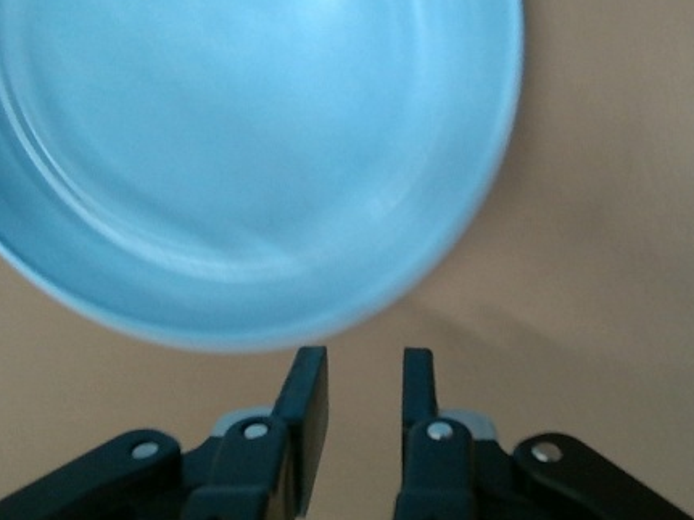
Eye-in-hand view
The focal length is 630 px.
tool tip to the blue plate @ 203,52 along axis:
0.05 m
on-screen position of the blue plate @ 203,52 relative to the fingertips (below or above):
above
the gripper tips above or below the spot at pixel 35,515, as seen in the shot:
above
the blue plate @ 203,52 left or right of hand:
left
